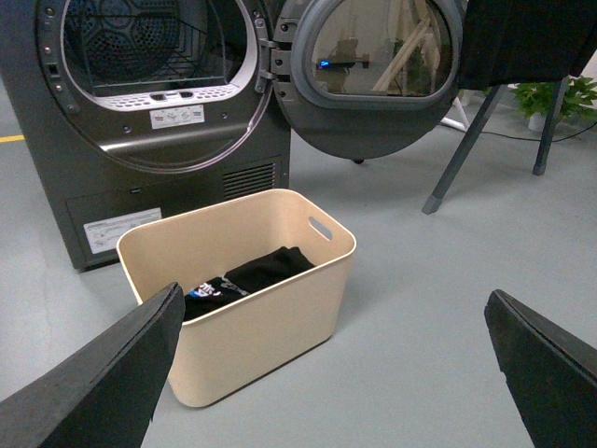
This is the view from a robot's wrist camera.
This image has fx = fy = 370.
depth from camera for the dark grey dryer at pixel column 140, row 112 32.3 inches
Is it the spot at pixel column 118, row 153 or the spot at pixel column 173, row 324 that's closer to the camera? The spot at pixel column 173, row 324
depth of the spot at pixel column 41, row 63 27.0 inches
what depth is the spot at pixel column 391, row 313 at 33.5 inches
From the camera, how far is the spot at pixel column 189, row 163? 36.0 inches
How distant is the spot at pixel column 490, row 312 from the dark grey dryer at pixel column 140, row 112? 34.3 inches
